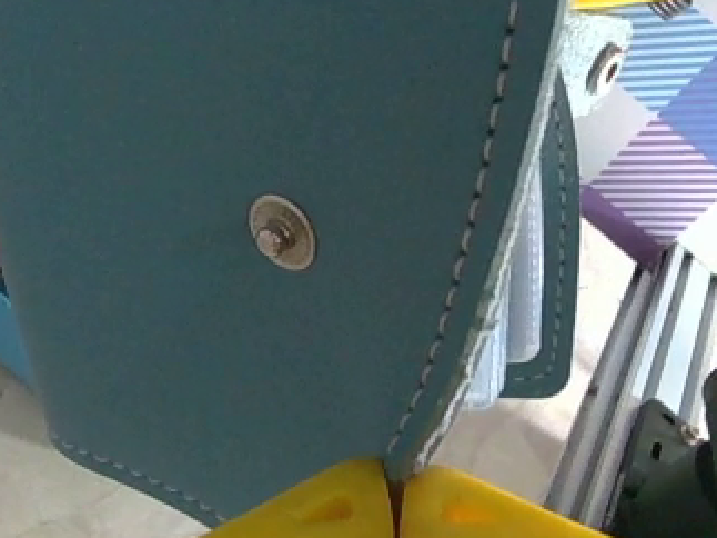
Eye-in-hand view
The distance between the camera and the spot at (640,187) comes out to seventy-five centimetres.
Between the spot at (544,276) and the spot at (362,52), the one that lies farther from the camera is the spot at (544,276).
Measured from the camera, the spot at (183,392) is twelve centimetres away.
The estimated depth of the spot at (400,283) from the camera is nine centimetres.
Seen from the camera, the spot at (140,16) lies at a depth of nine centimetres.
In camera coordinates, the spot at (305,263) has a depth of ten centimetres.
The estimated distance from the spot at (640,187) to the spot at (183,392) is sixty-nine centimetres.
